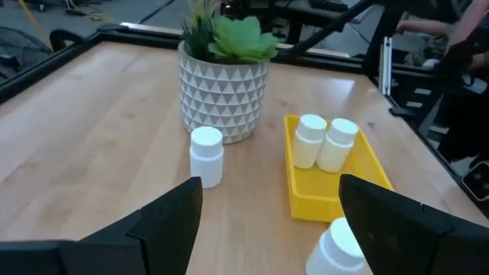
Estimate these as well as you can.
**Question:** How far does the white bottle at [206, 136] extend at its longest? Roughly is fine.
**Answer:** Roughly 0.08 m.

**Question:** In the real world, how wide is the stored bottle at [340, 136]? Roughly is fine.
**Answer:** Approximately 0.04 m.

**Question:** Before I go further, how long is the stored bottle at [340, 136]? Roughly is fine.
**Answer:** It measures roughly 0.08 m.

**Question:** Tell me if the white bottle at [206, 136] would slide into a 0.08 m opening without touching the sides. (Y/N)
**Answer:** Y

**Question:** The pale triangle-patterned pot is how far from the camera? Roughly is fine.
**Answer:** I'd estimate 0.32 m.

